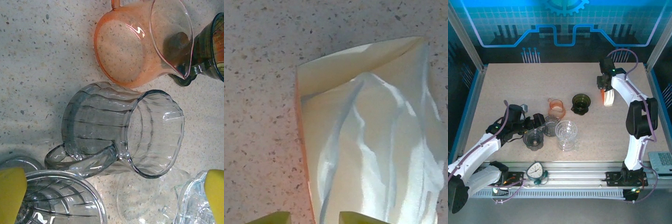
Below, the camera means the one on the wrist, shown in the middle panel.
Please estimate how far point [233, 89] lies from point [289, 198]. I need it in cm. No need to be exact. Straight line: 9 cm.
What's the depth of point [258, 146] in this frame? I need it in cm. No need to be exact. 21 cm.
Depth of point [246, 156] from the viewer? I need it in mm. 204 mm.
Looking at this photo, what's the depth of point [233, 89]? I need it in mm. I'd estimate 207 mm.
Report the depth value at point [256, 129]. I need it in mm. 207 mm, roughly.
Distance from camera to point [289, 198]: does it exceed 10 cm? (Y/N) Y.
